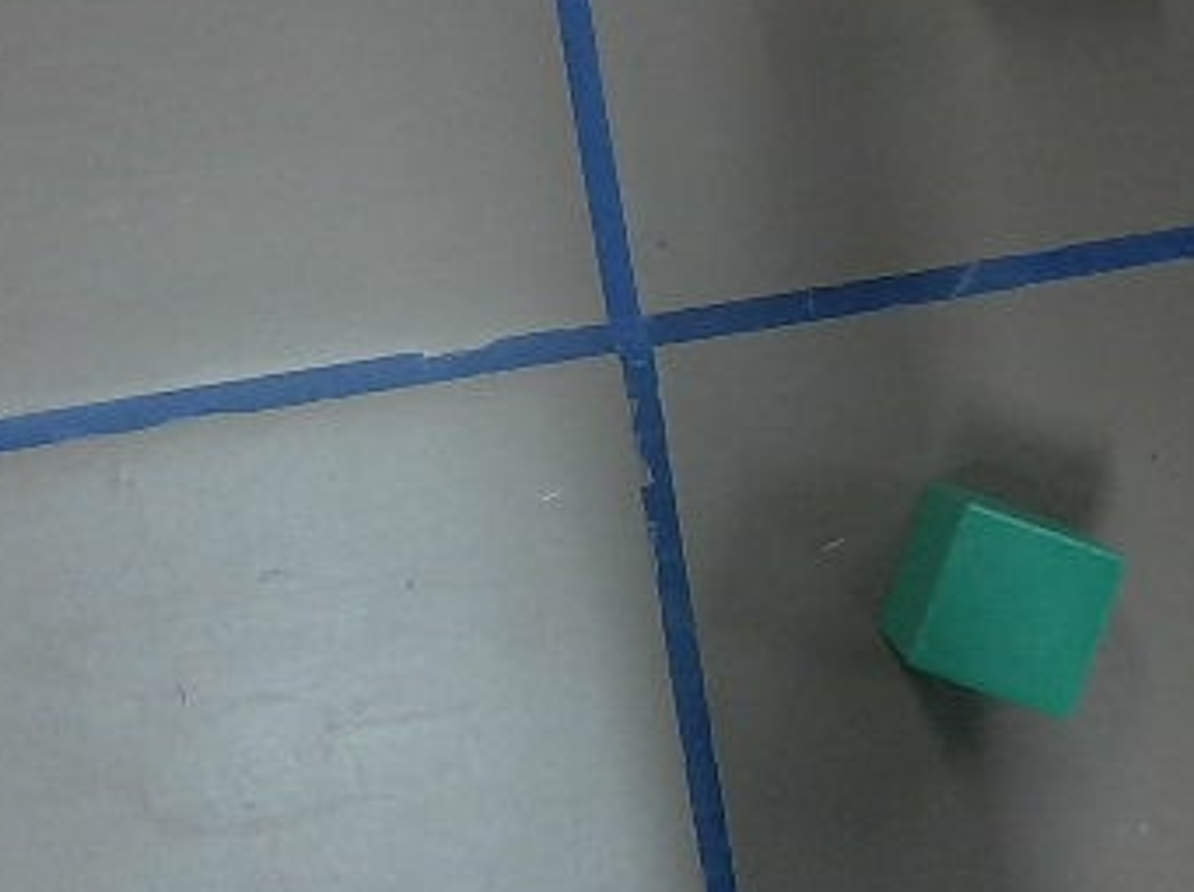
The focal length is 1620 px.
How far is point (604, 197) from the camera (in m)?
0.486
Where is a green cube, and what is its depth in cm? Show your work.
Pixel: (999, 596)
Edges: (896, 564), (1104, 639)
Apparent size = √((1104 - 896)² + (639 - 564)²) = 221 px
Physical size ≈ 6.3 cm
Distance = focal length × physical size / apparent size = 1620 × 6.3 / 221 = 46.2 cm
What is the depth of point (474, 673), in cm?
49.2
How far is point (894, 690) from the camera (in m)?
0.499
